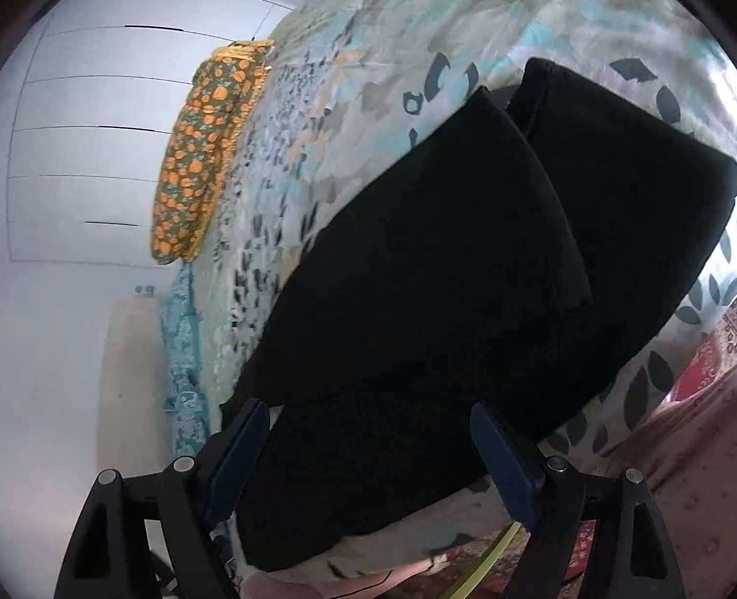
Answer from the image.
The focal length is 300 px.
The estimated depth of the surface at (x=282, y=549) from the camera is 32.3 cm.
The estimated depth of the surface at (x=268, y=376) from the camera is 36.1 cm.
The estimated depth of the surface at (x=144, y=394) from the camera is 112.6 cm.
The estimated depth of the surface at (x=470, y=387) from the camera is 15.2 cm.
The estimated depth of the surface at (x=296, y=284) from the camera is 32.1 cm.
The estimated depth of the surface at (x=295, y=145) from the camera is 42.9 cm.
